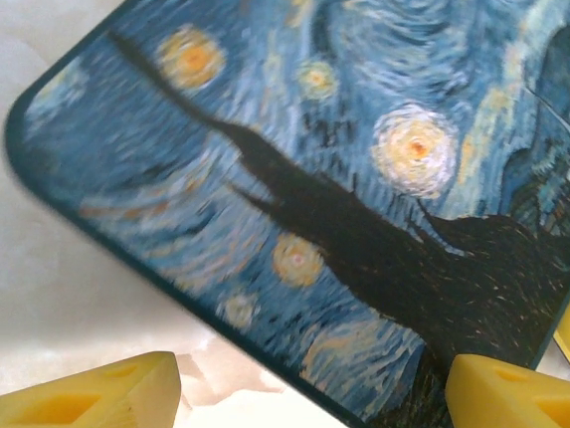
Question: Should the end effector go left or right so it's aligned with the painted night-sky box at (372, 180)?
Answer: right

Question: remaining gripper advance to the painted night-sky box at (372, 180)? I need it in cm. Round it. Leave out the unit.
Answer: 2

